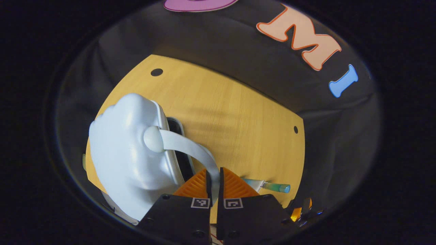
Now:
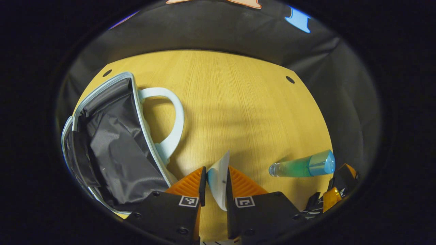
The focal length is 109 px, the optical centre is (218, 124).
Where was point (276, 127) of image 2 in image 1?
[271, 164]
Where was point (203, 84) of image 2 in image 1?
[245, 130]
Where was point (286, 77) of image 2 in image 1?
[295, 126]
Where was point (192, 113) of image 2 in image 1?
[236, 151]
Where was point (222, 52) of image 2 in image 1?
[261, 94]
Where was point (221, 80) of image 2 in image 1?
[255, 128]
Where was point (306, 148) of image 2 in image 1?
[282, 178]
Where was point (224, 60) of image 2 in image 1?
[261, 105]
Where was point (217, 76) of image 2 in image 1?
[254, 123]
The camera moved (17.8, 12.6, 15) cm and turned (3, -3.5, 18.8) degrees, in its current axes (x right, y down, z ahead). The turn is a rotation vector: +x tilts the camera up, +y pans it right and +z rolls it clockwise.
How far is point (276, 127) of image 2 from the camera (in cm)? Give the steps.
Same point in image 1: (271, 164)
Lens distortion: too large to triangulate
Depth by eye ≈ 24.4 cm
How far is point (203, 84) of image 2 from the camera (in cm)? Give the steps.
Same point in image 1: (245, 130)
Lens distortion: too large to triangulate
Depth by eye ≈ 26.5 cm
